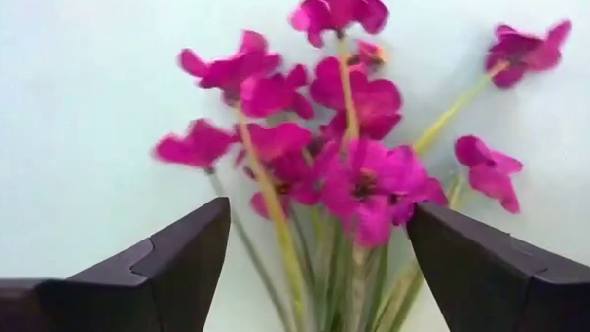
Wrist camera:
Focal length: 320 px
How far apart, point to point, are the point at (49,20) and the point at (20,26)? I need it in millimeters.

21

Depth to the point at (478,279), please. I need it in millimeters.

74

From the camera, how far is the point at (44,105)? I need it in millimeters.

189

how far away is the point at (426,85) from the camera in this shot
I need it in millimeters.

146

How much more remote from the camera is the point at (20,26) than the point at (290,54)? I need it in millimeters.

34

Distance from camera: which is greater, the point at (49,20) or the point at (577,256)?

point at (49,20)

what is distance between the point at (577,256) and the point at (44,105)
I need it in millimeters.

286

